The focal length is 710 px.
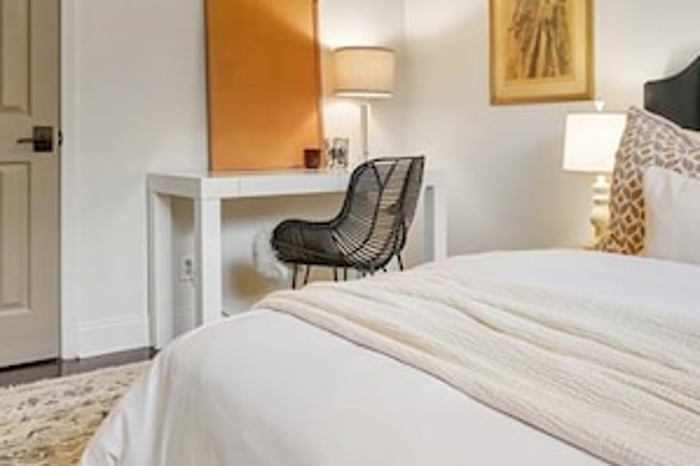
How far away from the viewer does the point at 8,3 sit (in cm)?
292

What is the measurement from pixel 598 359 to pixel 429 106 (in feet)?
10.2

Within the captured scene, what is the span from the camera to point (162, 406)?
1.42 meters

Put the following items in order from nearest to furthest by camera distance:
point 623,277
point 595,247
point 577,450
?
point 577,450, point 623,277, point 595,247

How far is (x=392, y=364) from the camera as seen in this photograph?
3.77 ft

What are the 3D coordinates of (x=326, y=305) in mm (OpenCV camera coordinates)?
(-45, 136, 1436)

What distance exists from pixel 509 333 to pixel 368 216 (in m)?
1.89

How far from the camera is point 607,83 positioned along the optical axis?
3018mm

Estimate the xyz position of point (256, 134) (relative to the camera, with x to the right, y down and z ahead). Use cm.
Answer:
(-48, -52, 362)

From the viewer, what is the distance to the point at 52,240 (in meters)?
3.14

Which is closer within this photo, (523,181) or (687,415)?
(687,415)

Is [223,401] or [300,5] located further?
[300,5]

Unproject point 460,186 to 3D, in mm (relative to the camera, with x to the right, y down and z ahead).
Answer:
(609, -274, 3881)

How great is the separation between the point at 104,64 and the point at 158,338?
1.28m

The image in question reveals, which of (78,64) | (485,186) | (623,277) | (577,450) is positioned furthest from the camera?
(485,186)

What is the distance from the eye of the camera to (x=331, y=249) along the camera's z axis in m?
3.08

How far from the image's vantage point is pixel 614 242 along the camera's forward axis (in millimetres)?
2198

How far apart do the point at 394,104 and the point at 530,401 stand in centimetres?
341

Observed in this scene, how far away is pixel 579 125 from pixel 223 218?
72.1 inches

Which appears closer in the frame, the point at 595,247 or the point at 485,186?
the point at 595,247

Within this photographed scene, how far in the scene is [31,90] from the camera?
301cm

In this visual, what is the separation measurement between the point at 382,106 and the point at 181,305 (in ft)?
5.39

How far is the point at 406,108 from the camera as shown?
421cm
